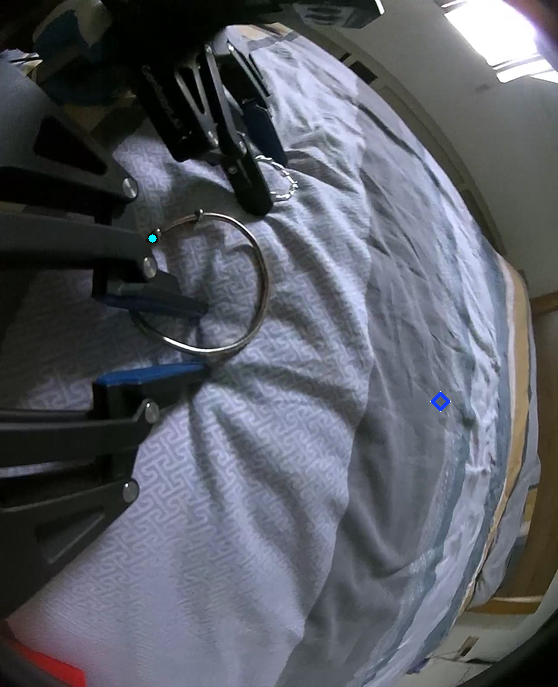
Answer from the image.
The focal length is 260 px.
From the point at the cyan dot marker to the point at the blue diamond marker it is 25.5 cm.
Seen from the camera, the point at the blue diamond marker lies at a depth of 20.3 cm.
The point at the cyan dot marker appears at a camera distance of 9.8 cm.
